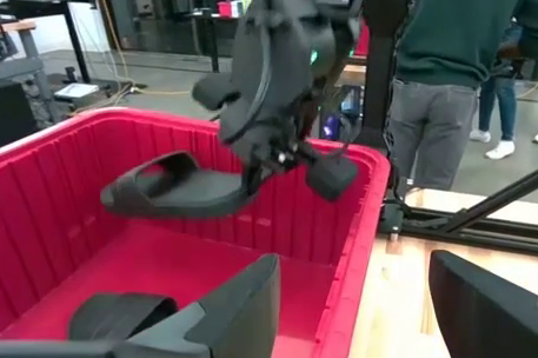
Under 60 cm from my fingertips to the black slide near (165, 189)? Answer in JSON. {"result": true}
